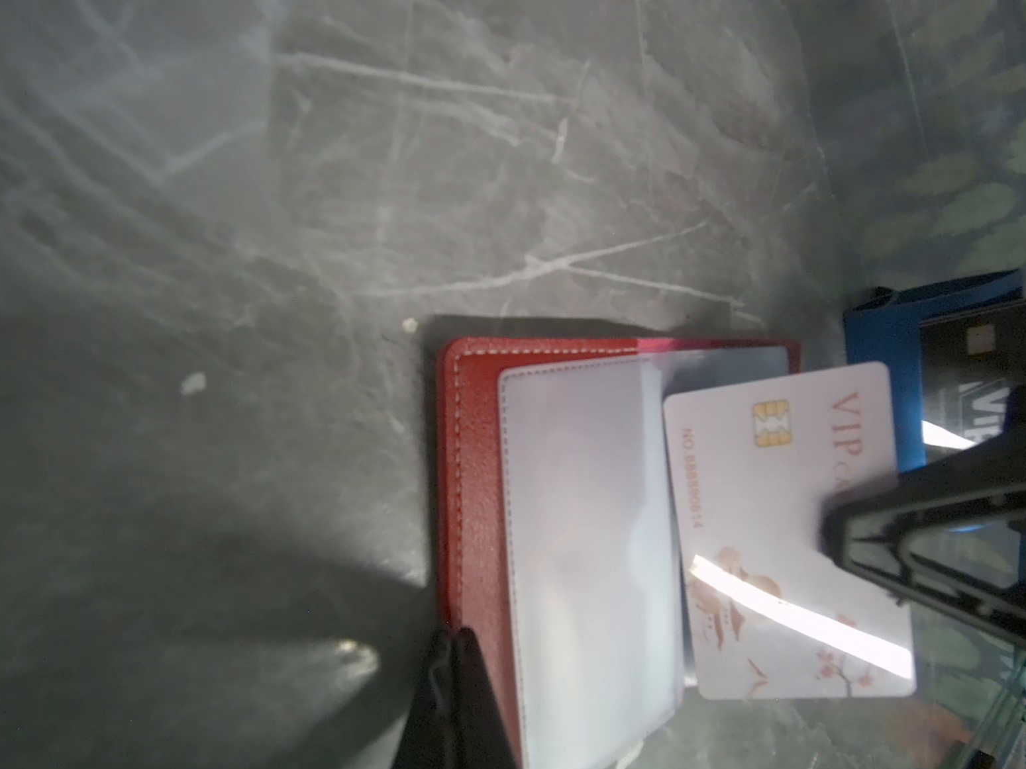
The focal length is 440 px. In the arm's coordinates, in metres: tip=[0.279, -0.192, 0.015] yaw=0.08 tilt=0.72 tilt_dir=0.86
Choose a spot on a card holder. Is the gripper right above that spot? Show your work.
Card holder: pixel (471, 481)
Spot straight below the gripper: (460, 640)
Gap right in the image ≈ 0.000 m
Gap up in the image ≈ 0.033 m
Image right, in the arm's axes = (cos(yaw), sin(yaw)) = (cos(0.08), sin(0.08)) = (0.997, 0.080)
Image up, in the arm's axes = (-sin(yaw), cos(yaw)) = (-0.080, 0.997)
Move = gap right × image right + gap up × image up = 0.000 × (0.997, 0.080) + 0.033 × (-0.080, 0.997) = (-0.003, 0.033) m
Target = tip + move = (0.279, -0.192) + (-0.003, 0.033) = (0.276, -0.159) m
Length of the move = √((-0.003)² + 0.033²) = 0.033 m
Lined up (within 0.02 m)? 0.033 ≥ 0.02, so no
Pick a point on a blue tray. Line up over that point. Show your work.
Blue tray: pixel (879, 329)
Spot straight below the gripper: (460, 640)
Gap right in the image ≈ 0.204 m
Gap up in the image ≈ 0.078 m
Image right, in the arm's axes = (cos(yaw), sin(yaw)) = (cos(0.08), sin(0.08)) = (0.997, 0.080)
Image up, in the arm's axes = (-sin(yaw), cos(yaw)) = (-0.080, 0.997)
Move = gap right × image right + gap up × image up = 0.204 × (0.997, 0.080) + 0.078 × (-0.080, 0.997) = (0.197, 0.094) m
Target = tip + move = (0.279, -0.192) + (0.197, 0.094) = (0.476, -0.098) m
Length of the move = √(0.197² + 0.094²) = 0.218 m
Lined up before moving (within 0.02 m)? 0.218 ≥ 0.02, so no
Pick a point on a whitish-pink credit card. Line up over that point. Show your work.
Whitish-pink credit card: pixel (762, 524)
Spot straight below the gripper: (460, 640)
Gap right in the image ≈ 0.085 m
Gap up in the image ≈ 0.017 m
Image right, in the arm's axes = (cos(yaw), sin(yaw)) = (cos(0.08), sin(0.08)) = (0.997, 0.080)
Image up, in the arm's axes = (-sin(yaw), cos(yaw)) = (-0.080, 0.997)
Move = gap right × image right + gap up × image up = 0.085 × (0.997, 0.080) + 0.017 × (-0.080, 0.997) = (0.083, 0.024) m
Target = tip + move = (0.279, -0.192) + (0.083, 0.024) = (0.362, -0.168) m
Length of the move = √(0.083² + 0.024²) = 0.086 m
Lined up before moving (within 0.02 m)? 0.086 ≥ 0.02, so no
